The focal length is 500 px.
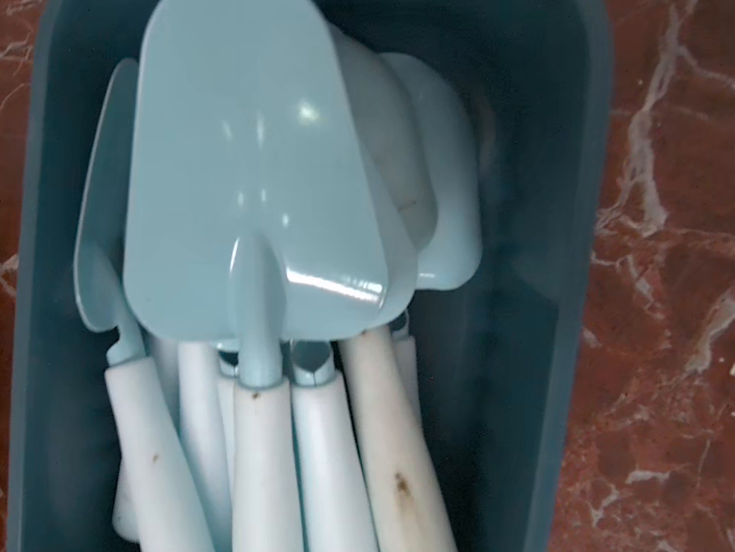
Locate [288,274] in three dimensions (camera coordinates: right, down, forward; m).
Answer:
(-0.023, 0.000, 0.141)

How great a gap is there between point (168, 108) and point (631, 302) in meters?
0.18

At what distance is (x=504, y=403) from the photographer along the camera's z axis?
0.17 meters

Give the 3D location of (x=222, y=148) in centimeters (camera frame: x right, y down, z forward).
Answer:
(-3.8, -3.1, 12.8)

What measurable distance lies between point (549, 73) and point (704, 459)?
0.15m

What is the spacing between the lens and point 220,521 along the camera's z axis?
161mm

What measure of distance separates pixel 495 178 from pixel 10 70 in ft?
0.71

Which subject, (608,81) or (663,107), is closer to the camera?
(608,81)

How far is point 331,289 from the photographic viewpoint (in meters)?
0.14

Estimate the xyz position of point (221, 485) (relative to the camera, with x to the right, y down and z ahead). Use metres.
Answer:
(-0.050, 0.066, 0.162)

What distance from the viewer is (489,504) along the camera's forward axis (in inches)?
6.91

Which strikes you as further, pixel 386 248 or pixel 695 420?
pixel 695 420

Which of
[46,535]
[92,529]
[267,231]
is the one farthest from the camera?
[92,529]

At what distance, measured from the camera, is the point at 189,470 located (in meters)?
0.16

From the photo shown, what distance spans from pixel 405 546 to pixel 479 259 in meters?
0.10

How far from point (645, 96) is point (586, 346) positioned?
0.09 metres

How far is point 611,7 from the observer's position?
0.21 m

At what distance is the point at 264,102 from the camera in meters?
0.13

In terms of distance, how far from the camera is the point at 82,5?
0.495 feet

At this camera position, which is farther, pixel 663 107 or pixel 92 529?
pixel 663 107

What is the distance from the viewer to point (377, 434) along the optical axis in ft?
0.54

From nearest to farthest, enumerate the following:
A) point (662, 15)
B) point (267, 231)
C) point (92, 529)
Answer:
point (267, 231) < point (92, 529) < point (662, 15)

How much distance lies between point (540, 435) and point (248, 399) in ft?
0.27
